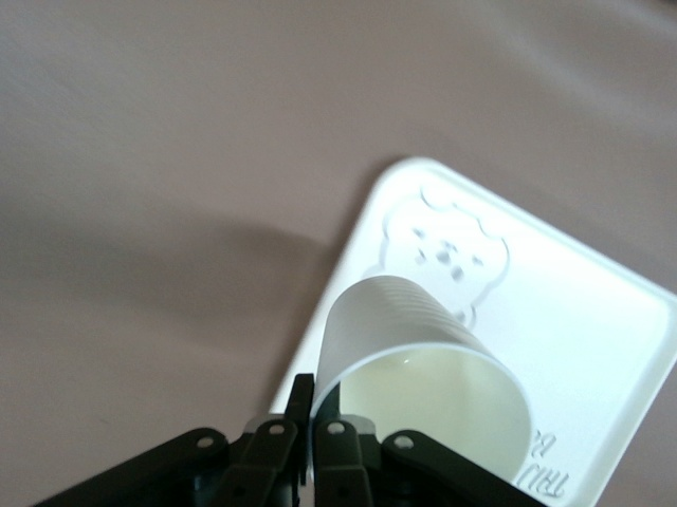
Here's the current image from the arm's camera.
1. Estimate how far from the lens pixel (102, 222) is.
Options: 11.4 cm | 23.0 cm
23.0 cm
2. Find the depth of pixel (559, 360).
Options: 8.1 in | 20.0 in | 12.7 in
12.7 in
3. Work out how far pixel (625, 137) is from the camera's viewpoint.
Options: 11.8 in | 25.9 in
11.8 in
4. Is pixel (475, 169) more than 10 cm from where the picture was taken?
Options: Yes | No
Yes
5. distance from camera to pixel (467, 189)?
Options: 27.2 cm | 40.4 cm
27.2 cm
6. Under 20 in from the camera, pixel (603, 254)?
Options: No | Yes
Yes
